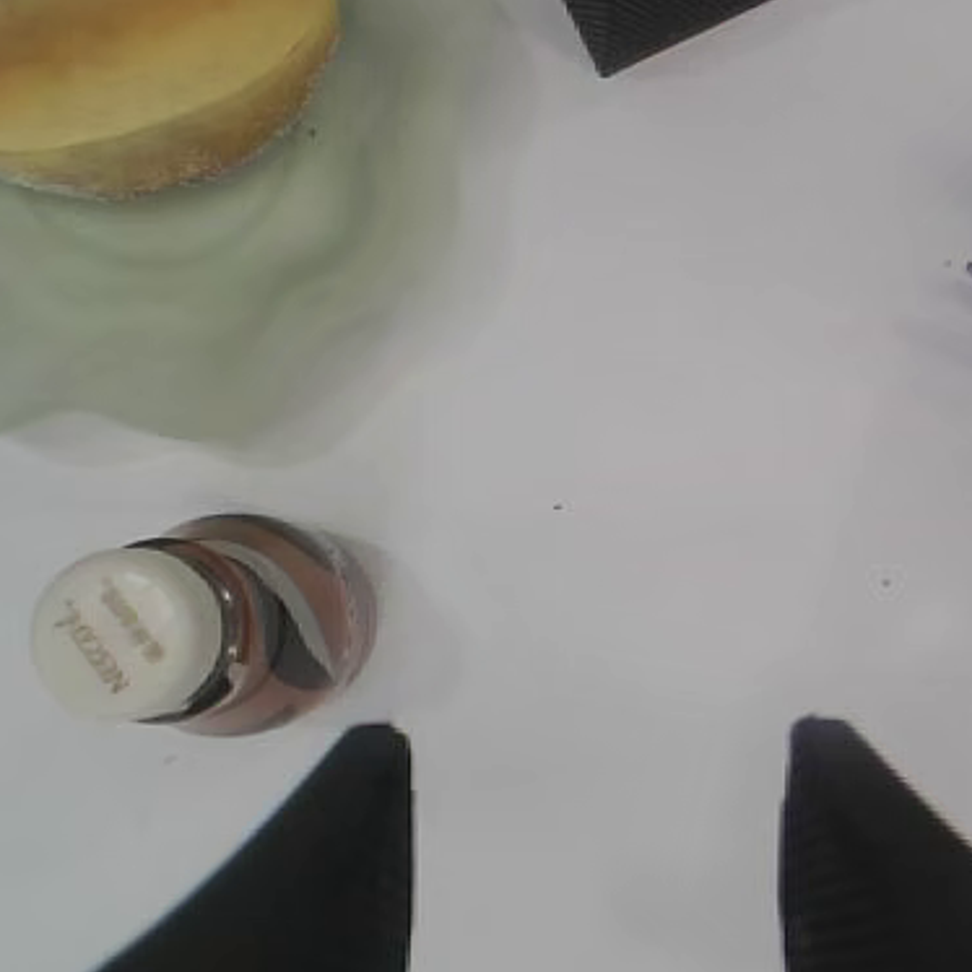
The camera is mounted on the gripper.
axial distance tip to the bottle at (191, 632): 0.115 metres
the bottle at (191, 632) sideways correction: 0.076 metres left
